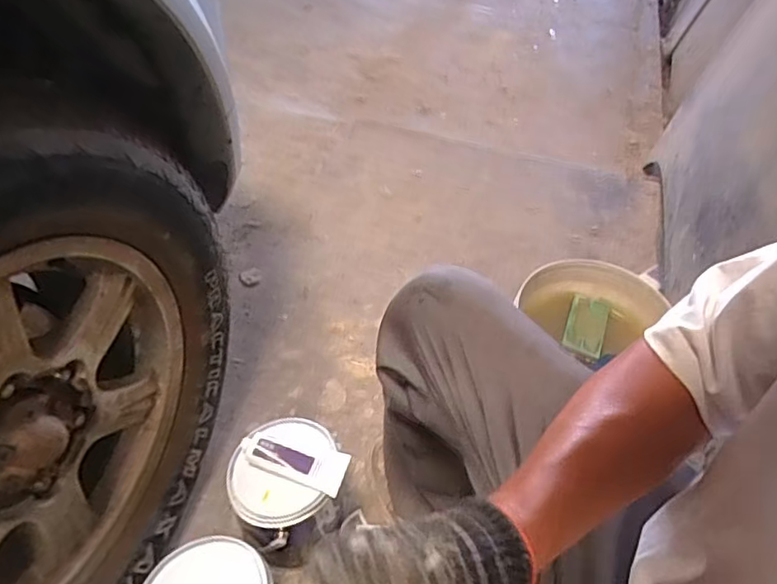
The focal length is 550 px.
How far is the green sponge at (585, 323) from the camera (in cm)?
94.5
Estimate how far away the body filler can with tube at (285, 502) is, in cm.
79.6
